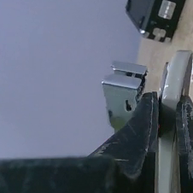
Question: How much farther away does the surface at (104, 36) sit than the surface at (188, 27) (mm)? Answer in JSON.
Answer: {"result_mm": 299}

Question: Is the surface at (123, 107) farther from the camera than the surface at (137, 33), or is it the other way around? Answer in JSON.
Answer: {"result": "surface at (137, 33)"}

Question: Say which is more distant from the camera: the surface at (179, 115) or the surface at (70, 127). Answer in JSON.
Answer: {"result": "surface at (70, 127)"}

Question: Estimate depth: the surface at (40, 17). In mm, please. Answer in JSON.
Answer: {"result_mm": 829}

